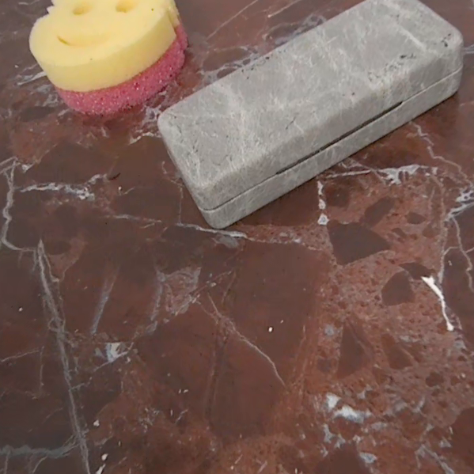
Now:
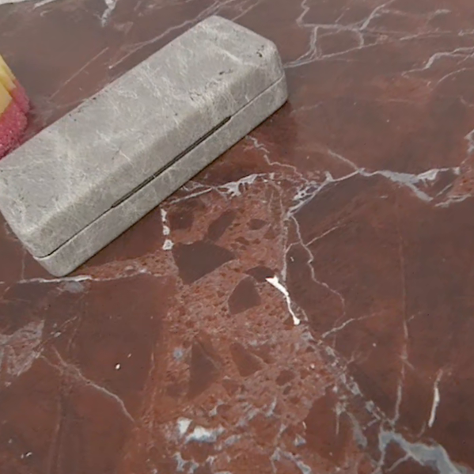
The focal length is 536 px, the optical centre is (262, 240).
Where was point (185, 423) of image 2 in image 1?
[333, 399]
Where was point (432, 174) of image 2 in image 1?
out of view
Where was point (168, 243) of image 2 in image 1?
[324, 218]
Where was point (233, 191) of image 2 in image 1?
[392, 178]
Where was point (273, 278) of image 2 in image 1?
[429, 278]
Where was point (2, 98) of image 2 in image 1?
[169, 35]
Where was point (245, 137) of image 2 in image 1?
[409, 122]
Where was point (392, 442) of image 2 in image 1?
out of view
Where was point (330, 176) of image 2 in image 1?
out of view
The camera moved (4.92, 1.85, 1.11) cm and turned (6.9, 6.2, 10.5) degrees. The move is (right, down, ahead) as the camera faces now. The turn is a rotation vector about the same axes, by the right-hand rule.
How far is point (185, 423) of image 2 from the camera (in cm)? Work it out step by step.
Match in image 1: (333, 399)
Lens distortion: small, but non-square pixels can throw off triangulation
Depth by eye ≈ 20.6 cm
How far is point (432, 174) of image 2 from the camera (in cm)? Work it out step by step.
Match in image 1: out of view, so can't triangulate
Depth by eye ≈ 25.0 cm
